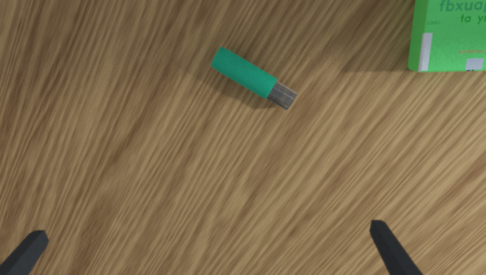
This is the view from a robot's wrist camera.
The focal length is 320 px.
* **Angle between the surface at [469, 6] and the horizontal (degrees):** 0
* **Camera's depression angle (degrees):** 70
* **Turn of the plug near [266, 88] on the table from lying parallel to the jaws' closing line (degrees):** 31
